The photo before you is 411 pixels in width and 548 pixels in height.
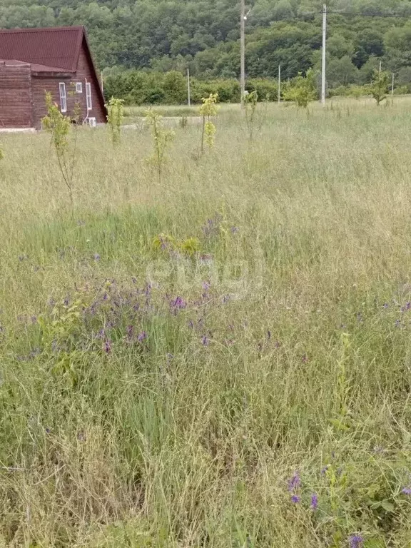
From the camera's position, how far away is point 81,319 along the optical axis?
120 inches

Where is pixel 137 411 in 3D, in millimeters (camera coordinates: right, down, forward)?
(-293, 591, 2373)

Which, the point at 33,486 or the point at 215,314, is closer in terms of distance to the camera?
the point at 33,486

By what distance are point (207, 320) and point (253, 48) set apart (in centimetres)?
7725

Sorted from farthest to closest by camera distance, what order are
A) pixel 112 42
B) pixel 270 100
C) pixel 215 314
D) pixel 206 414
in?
pixel 112 42
pixel 270 100
pixel 215 314
pixel 206 414

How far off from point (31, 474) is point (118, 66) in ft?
254

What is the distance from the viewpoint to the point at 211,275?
13.4ft

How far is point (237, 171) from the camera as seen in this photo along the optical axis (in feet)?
26.5

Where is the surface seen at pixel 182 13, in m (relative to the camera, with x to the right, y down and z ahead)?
(-3.23, -36.24, 76.81)

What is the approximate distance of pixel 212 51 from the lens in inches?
2997

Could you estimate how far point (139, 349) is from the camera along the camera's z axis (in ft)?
9.41

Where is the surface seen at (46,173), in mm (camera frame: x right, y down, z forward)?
(-2371, -1497, 8234)

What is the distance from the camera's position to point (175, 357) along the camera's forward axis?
8.99 feet

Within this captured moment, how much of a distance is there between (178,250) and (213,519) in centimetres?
280

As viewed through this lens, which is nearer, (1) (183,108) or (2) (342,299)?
(2) (342,299)

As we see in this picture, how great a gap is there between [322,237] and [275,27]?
7022 centimetres

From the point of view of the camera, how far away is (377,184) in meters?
6.60

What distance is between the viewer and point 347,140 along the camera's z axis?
36.8ft

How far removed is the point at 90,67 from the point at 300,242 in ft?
92.6

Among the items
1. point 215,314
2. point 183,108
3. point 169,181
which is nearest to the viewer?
point 215,314

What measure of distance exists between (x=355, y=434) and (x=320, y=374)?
426 millimetres

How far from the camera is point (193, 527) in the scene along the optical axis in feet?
6.11

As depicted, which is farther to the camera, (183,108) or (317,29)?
(317,29)
